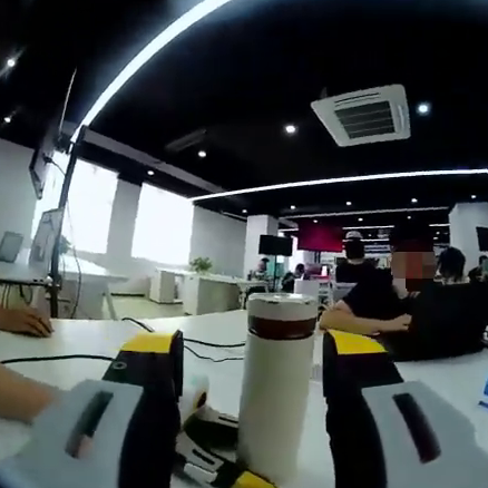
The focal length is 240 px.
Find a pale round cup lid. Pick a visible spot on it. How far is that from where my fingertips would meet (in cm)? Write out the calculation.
Where the fingertips would meet: at (270, 323), depth ≈ 12.8 cm
Pale round cup lid: at (275, 306), depth ≈ 16.8 cm
Ahead = object depth − fingertip depth = 16.8 − 12.8 = 4.0 cm
Right of the fingertips ≈ 0.7 cm
Down from the fingertips ≈ 0.4 cm
Total distance = √(ahead² + right² + down²) = √(4.0² + 0.7² + 0.4²) = 4.1 cm
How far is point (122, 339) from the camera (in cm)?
51.8
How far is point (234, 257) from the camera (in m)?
6.748
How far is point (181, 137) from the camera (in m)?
3.615
